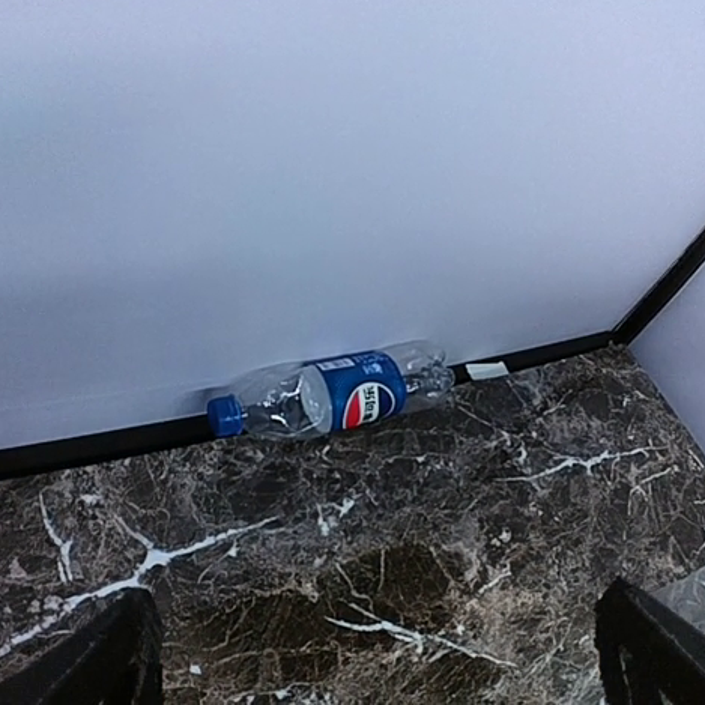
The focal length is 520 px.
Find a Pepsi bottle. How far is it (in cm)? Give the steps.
Location: (302, 400)
Endpoints: (324, 360), (336, 429)
Apparent size = √((336 - 324)² + (429 - 360)²) = 70 px
True size ≈ 6.0 cm
Depth = focal length × true size / apparent size = 520 × 6.0 / 70 = 44.6 cm
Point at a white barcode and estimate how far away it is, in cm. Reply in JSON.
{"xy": [343, 363], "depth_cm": 44.9}
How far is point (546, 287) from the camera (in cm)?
57.6
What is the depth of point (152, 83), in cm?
20.5
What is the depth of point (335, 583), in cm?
36.7
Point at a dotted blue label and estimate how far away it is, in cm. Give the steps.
Location: (367, 385)
Endpoints: (351, 355), (373, 421)
Apparent size = √((373 - 351)² + (421 - 355)²) = 70 px
True size ≈ 6.1 cm
Depth = focal length × true size / apparent size = 520 × 6.1 / 70 = 45.3 cm
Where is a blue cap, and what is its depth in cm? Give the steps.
Location: (226, 418)
Endpoints: (221, 396), (231, 436)
Apparent size = √((231 - 221)² + (436 - 396)²) = 41 px
True size ≈ 3.1 cm
Depth = focal length × true size / apparent size = 520 × 3.1 / 41 = 39.3 cm
